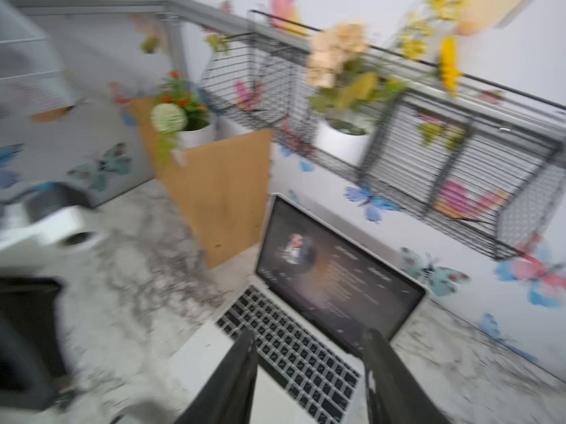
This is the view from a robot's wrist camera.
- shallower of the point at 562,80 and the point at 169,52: The point at 562,80
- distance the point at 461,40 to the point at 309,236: 35 centimetres
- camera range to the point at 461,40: 30 centimetres
